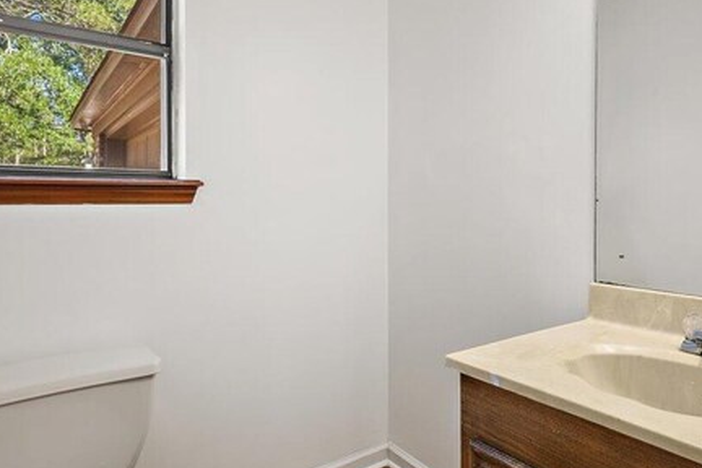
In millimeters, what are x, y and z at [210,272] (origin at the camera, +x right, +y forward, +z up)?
(-505, 1866, -135)

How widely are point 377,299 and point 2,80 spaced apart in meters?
1.57

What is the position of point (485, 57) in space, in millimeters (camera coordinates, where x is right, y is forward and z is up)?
(500, 1726, 657)

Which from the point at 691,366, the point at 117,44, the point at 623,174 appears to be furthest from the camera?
the point at 117,44

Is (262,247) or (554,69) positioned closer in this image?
(554,69)

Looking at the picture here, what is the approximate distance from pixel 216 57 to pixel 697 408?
1806 millimetres

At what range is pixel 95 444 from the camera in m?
1.43

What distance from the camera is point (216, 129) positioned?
1832 millimetres

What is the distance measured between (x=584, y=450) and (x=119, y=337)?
1470 millimetres

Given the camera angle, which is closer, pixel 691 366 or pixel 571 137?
pixel 691 366

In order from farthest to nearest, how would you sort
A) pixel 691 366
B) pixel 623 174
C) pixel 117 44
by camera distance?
pixel 117 44
pixel 623 174
pixel 691 366

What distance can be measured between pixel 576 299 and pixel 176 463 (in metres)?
1.49

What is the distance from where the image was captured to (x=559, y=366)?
3.29 ft

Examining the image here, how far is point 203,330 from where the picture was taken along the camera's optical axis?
6.13 ft

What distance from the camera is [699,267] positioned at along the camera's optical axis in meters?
1.15

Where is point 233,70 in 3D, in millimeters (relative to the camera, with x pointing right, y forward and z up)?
(-432, 1850, 614)

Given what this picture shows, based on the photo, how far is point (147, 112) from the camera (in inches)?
71.5

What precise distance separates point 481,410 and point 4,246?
1.43m

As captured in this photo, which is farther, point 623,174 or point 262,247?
point 262,247

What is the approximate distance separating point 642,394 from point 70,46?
1962 mm

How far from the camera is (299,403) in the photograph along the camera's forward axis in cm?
209

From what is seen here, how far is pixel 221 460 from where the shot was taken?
1.93 m

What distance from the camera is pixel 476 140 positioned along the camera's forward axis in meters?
1.78
